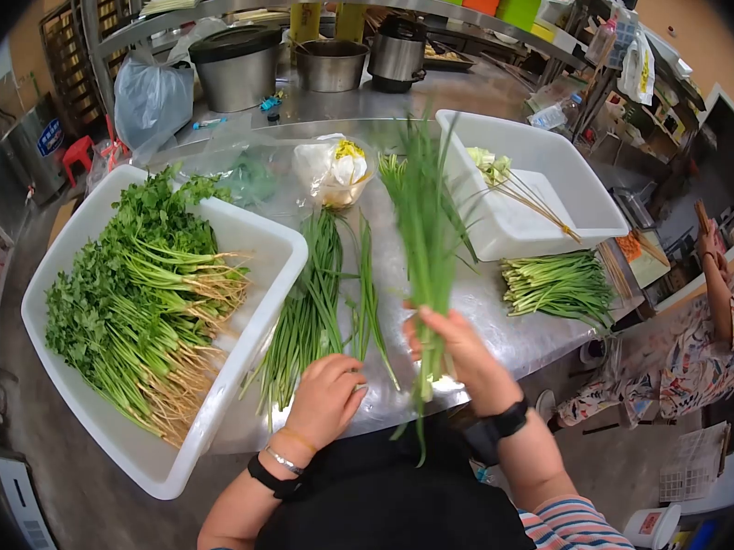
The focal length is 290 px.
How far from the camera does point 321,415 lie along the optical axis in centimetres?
31.4

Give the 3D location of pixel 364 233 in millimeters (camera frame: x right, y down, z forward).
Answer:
(-4, -81, 558)

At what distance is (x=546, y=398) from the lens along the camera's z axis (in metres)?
1.05

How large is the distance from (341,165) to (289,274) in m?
0.31

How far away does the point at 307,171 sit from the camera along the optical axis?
49.8 cm

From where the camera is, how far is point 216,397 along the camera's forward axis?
0.24 metres

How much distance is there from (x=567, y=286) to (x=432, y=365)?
1.365ft

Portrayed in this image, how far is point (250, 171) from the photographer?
528 millimetres

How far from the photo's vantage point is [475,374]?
311 mm

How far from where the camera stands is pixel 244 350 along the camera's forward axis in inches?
10.70

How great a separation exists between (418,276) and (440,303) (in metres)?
0.04

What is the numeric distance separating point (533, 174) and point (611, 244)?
1.181 ft

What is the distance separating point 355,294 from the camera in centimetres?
49.2

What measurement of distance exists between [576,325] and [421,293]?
458mm

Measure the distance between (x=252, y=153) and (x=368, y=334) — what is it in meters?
0.43

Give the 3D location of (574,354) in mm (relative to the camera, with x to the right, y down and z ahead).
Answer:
(1148, 441, 1221)

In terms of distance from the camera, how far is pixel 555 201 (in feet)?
2.33

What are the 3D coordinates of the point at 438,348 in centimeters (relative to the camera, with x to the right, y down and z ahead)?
(8.9, 9.3, 34.1)
